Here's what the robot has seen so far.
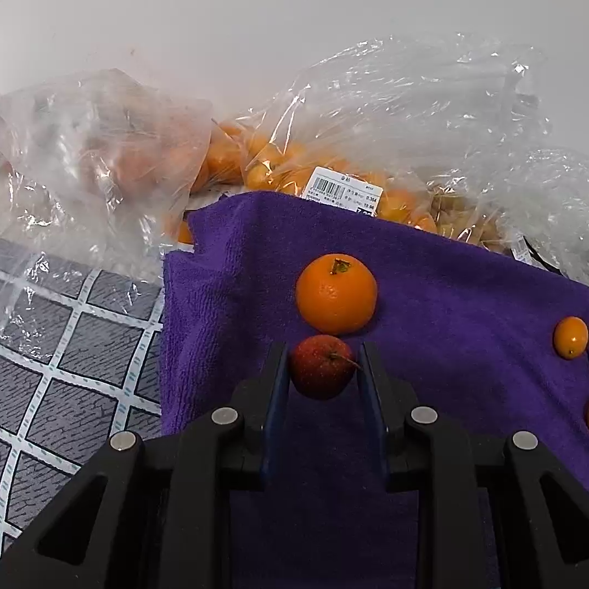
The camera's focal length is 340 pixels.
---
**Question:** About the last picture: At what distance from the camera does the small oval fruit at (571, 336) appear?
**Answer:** 205 millimetres

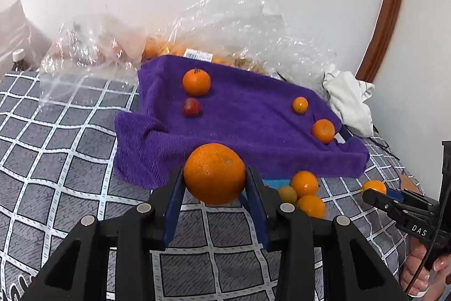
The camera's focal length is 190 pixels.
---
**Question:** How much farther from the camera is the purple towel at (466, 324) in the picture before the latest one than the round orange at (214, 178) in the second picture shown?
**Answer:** 115 millimetres

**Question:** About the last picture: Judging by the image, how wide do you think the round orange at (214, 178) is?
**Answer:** 37 millimetres

